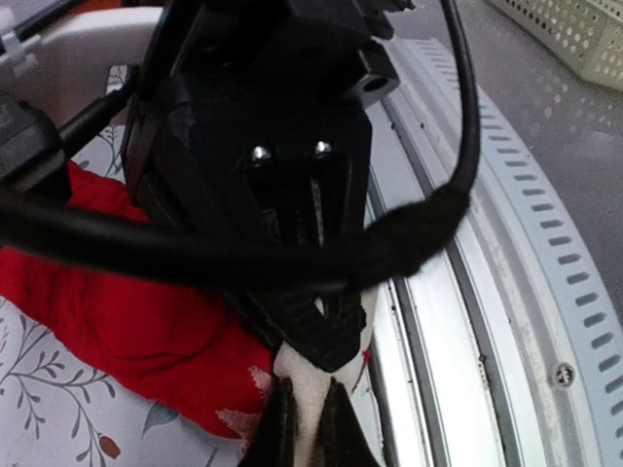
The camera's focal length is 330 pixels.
> Distance of the point at (576,312) from the lens?
11.4 cm
> Along the optical axis, what's the offset from the point at (169,17) to the point at (482,196)?
9.1 cm
> Given the point at (23,307) and the point at (278,47), return the one closer to the camera.
the point at (278,47)
> closer to camera: the point at (569,126) or the point at (494,374)?
the point at (494,374)
> How far from the point at (278,47) is the point at (169,17)?
2.7 cm
